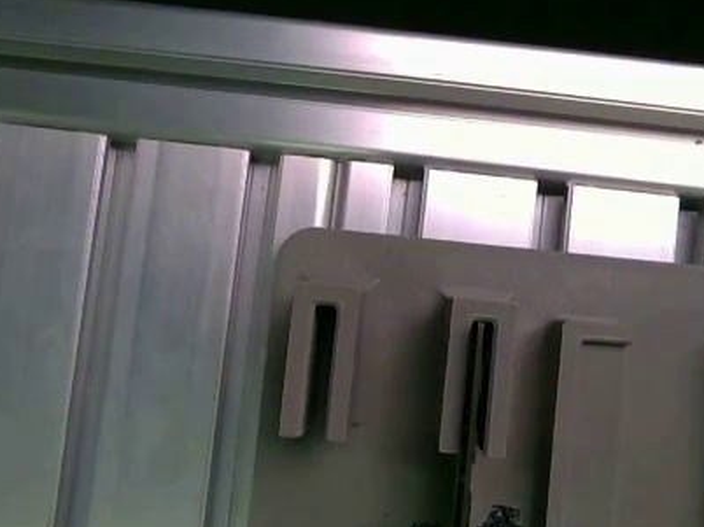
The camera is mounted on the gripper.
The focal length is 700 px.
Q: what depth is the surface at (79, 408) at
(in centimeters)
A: The camera is 18.9 cm from the surface at (79, 408).
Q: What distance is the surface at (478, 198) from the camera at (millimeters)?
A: I'd say 186 mm.
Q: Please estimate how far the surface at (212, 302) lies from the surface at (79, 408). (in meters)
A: About 0.045 m, straight-line.
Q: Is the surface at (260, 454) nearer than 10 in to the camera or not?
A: yep
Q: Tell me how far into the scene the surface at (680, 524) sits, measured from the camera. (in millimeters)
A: It's roughly 174 mm from the lens.
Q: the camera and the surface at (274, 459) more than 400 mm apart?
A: nope
